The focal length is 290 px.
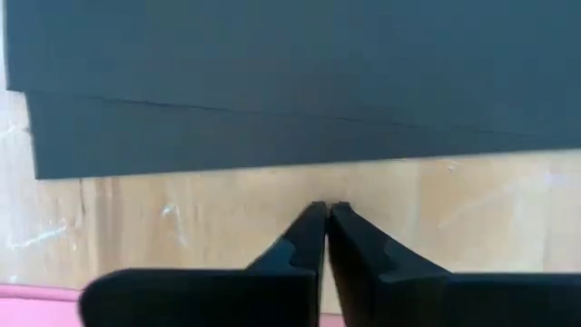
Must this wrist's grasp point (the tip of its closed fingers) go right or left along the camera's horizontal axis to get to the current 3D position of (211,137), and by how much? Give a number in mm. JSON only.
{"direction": "left", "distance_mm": 40}

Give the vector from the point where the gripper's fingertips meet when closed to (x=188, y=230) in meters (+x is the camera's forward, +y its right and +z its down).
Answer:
(0.000, -0.049, 0.005)

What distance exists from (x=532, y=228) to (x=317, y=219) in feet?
0.248

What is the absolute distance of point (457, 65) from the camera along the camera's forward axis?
0.098 m

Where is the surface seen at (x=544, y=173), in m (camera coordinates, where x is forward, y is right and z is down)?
(0.097, 0.084, 0.003)

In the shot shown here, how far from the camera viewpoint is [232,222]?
0.108 m

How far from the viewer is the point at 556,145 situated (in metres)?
0.096

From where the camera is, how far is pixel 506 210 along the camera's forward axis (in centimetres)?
10.0

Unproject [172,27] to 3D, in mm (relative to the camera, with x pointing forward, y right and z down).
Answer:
(103, -42, -49)

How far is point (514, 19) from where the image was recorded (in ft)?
0.311

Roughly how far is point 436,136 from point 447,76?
0.067 ft

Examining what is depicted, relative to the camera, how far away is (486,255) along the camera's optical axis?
102mm

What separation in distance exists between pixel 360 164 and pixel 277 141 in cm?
3.1

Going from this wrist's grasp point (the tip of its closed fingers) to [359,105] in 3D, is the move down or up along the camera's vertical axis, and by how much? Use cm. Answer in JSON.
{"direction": "up", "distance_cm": 4.0}

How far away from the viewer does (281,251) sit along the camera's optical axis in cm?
6.7

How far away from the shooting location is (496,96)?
9.7cm

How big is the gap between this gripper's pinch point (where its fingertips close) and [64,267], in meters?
0.104

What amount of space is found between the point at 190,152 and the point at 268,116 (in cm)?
3.1

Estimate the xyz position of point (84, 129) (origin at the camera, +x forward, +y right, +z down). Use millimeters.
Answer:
(109, -78, -14)

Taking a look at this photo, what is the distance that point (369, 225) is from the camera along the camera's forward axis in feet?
0.273

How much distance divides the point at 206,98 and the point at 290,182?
1.66 inches

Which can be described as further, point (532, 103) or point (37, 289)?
point (37, 289)

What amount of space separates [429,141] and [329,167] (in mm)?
35
